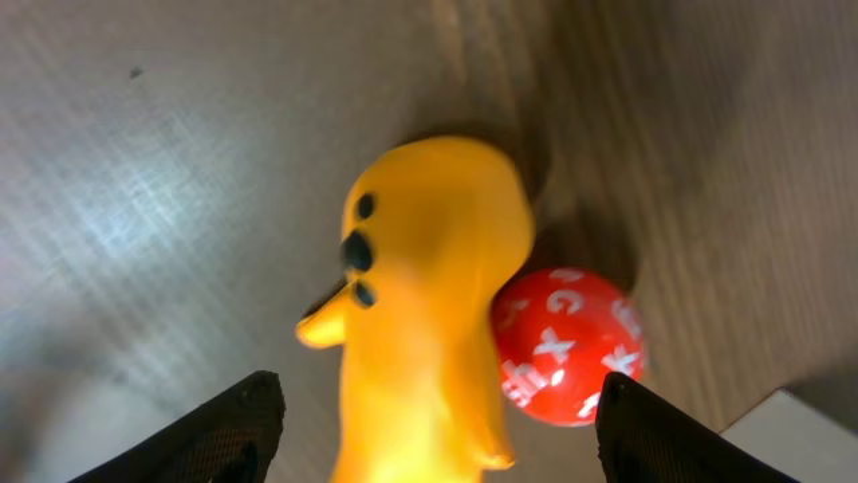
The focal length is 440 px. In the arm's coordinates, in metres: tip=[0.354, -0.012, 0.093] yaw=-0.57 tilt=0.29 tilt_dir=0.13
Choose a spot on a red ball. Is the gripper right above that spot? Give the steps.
Red ball: at (565, 319)
Going straight down, the gripper lands at: (397, 313)
Error right in the image ≈ 0.064 m
Error up in the image ≈ -0.013 m
Image right, in the arm's axes = (cos(yaw), sin(yaw)) = (cos(-0.57), sin(-0.57)) = (0.842, -0.540)
Image up, in the arm's axes = (-sin(yaw), cos(yaw)) = (0.540, 0.842)
Move = error right * image right + error up * image up = 0.064 * (0.842, -0.540) + (-0.013) * (0.540, 0.842) = (0.047, -0.046) m
Target = tip + move = (0.354, -0.012) + (0.047, -0.046) = (0.401, -0.058) m
Length of the move = sqrt(0.047^2 + (-0.046)^2) = 0.066 m
Lined up (within 0.02 m)? 0.066 >= 0.02, so no
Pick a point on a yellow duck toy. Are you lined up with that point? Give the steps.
Yellow duck toy: at (436, 219)
Going straight down, the gripper lands at: (397, 313)
Error right in the image ≈ 0.012 m
Error up in the image ≈ 0.029 m
Image right, in the arm's axes = (cos(yaw), sin(yaw)) = (cos(-0.57), sin(-0.57)) = (0.842, -0.540)
Image up, in the arm's axes = (-sin(yaw), cos(yaw)) = (0.540, 0.842)
Move = error right * image right + error up * image up = 0.012 * (0.842, -0.540) + 0.029 * (0.540, 0.842) = (0.026, 0.018) m
Target = tip + move = (0.354, -0.012) + (0.026, 0.018) = (0.380, 0.006) m
Length of the move = sqrt(0.026^2 + 0.018^2) = 0.032 m
Lined up (within 0.02 m)? 0.032 >= 0.02, so no
